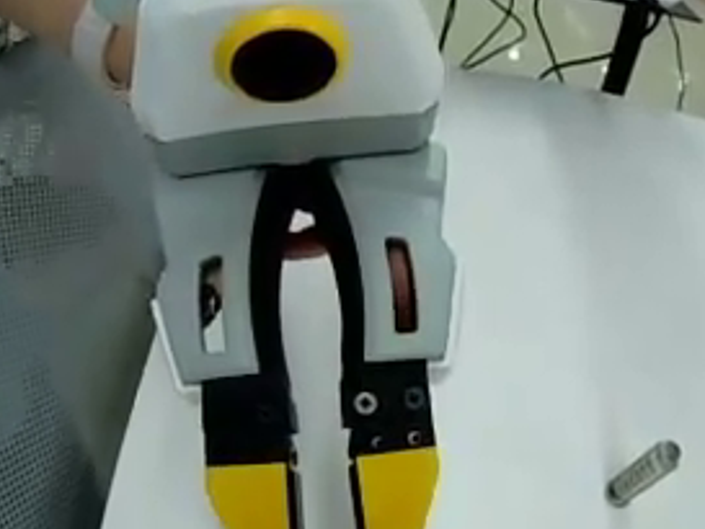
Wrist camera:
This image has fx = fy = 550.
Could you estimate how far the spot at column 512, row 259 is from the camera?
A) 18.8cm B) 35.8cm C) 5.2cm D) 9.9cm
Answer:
B) 35.8cm
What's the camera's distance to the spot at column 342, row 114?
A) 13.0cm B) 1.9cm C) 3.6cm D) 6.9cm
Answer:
A) 13.0cm
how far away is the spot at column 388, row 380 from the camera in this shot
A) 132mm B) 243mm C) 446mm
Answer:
A) 132mm
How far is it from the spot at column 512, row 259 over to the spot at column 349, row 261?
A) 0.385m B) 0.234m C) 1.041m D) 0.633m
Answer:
B) 0.234m
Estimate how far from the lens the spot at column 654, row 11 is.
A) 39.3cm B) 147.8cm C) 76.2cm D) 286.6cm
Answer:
A) 39.3cm
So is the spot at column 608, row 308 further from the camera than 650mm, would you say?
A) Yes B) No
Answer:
B) No
